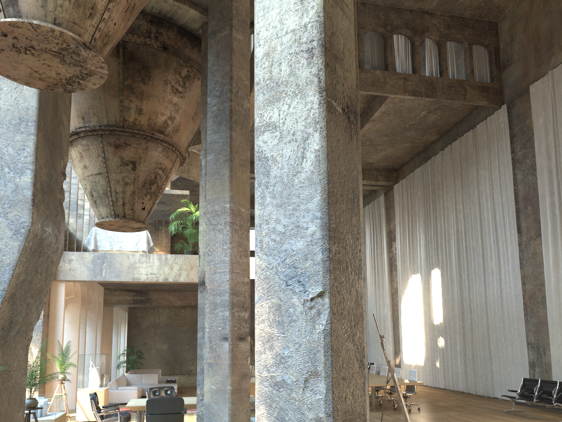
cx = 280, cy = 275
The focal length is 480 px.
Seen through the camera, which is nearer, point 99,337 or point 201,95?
point 201,95

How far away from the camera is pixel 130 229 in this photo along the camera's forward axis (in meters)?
8.01

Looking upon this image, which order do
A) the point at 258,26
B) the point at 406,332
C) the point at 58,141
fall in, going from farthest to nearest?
the point at 406,332 > the point at 58,141 > the point at 258,26

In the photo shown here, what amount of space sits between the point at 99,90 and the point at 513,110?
39.6 feet

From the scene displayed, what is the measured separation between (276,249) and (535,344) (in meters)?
13.4

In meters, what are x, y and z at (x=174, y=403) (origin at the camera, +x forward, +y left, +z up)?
(8.06, 1.77, -2.12)

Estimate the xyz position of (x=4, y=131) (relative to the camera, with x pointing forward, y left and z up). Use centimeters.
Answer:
(477, 274, 143)

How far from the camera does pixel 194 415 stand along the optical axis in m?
12.0

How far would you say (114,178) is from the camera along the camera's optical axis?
7.29m

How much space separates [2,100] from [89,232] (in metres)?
11.7

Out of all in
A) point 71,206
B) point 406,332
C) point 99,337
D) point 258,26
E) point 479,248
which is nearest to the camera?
point 258,26

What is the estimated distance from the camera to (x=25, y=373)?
5655 mm

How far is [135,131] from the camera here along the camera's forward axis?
280 inches

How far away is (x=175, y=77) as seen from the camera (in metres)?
7.22

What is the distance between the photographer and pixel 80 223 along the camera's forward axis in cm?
1487

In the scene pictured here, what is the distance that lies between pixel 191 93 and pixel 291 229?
6.53 meters

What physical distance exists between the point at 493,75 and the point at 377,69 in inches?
146

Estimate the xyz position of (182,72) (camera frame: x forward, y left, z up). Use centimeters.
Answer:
(727, 148, 307)

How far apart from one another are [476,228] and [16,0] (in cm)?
1494

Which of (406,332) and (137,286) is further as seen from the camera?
(406,332)

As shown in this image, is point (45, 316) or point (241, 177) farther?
point (45, 316)

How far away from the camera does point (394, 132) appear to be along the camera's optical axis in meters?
17.7

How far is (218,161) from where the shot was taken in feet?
15.5
